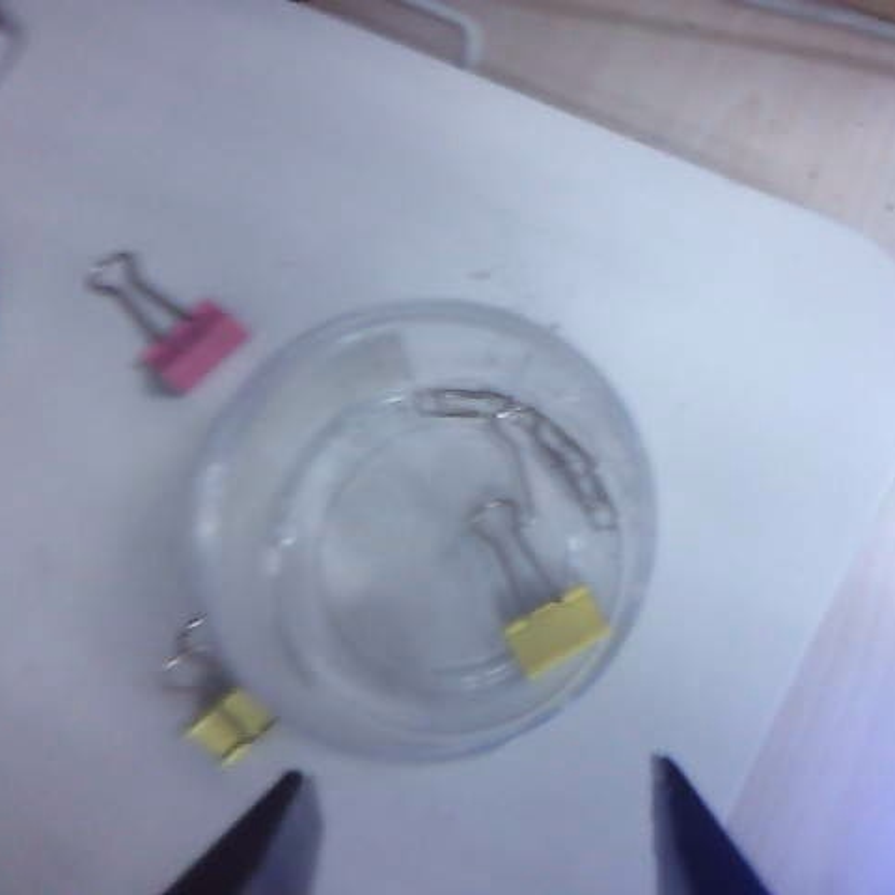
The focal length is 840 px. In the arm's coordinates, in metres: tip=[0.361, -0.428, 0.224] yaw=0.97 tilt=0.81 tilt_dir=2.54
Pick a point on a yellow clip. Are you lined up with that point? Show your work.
Yellow clip: at (554, 629)
Where the gripper would land if it went straight down: (526, 747)
Offset right in the image: about 0.007 m
Offset up in the image: about 0.030 m
Image right, in the arm's axes = (cos(yaw), sin(yaw)) = (cos(0.97), sin(0.97)) = (0.565, 0.825)
Image up, in the arm's axes = (-sin(yaw), cos(yaw)) = (-0.825, 0.565)
Move = offset right * image right + offset up * image up = 0.007 * (0.565, 0.825) + 0.030 * (-0.825, 0.565) = (-0.021, 0.023) m
Goal = tip + move = (0.361, -0.428) + (-0.021, 0.023) = (0.340, -0.405) m
Length of the move = sqrt((-0.021)^2 + 0.023^2) = 0.031 m
Lined up (within 0.02 m)? 0.031 >= 0.02, so no
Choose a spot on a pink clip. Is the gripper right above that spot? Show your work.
Pink clip: at (189, 344)
Where the gripper would land if it went straight down: (526, 747)
Offset right in the image: about -0.099 m
Offset up in the image: about 0.107 m
Image right, in the arm's axes = (cos(yaw), sin(yaw)) = (cos(0.97), sin(0.97)) = (0.565, 0.825)
Image up, in the arm's axes = (-sin(yaw), cos(yaw)) = (-0.825, 0.565)
Move = offset right * image right + offset up * image up = -0.099 * (0.565, 0.825) + 0.107 * (-0.825, 0.565) = (-0.144, -0.021) m
Goal = tip + move = (0.361, -0.428) + (-0.144, -0.021) = (0.217, -0.449) m
Length of the move = sqrt((-0.144)^2 + (-0.021)^2) = 0.146 m
Lined up (within 0.02 m)? 0.146 >= 0.02, so no
